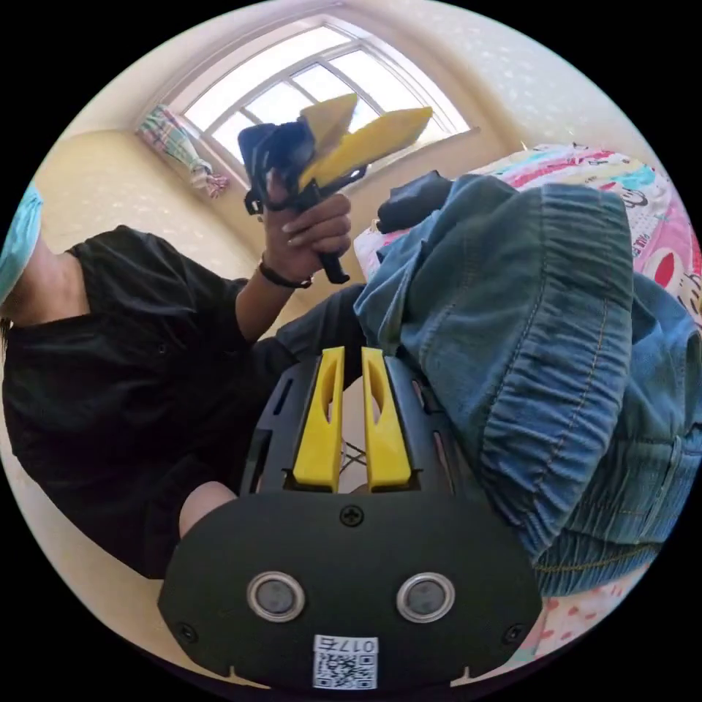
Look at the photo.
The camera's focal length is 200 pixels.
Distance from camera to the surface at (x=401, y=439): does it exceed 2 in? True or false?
True.
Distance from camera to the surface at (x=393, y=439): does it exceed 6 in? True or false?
False.
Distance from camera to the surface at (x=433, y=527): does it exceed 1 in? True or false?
True.
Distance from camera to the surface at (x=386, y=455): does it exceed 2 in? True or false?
True.
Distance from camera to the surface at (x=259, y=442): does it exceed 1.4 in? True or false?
True.
